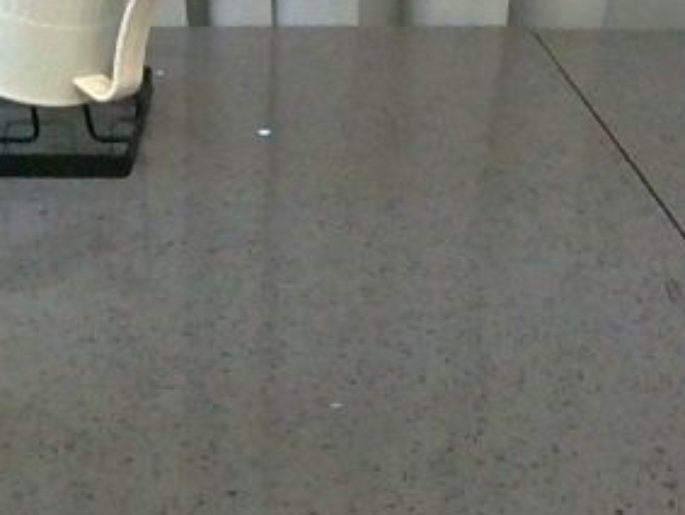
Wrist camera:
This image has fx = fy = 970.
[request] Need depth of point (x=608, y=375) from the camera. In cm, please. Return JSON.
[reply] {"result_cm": 38.2}
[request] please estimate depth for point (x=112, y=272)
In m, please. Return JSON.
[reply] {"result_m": 0.420}
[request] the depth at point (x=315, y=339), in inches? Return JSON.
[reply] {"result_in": 15.3}
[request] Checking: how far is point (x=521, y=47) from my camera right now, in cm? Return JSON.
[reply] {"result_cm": 70.2}
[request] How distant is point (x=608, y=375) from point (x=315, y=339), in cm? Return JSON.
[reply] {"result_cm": 11.2}
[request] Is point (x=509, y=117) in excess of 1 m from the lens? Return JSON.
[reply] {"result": false}
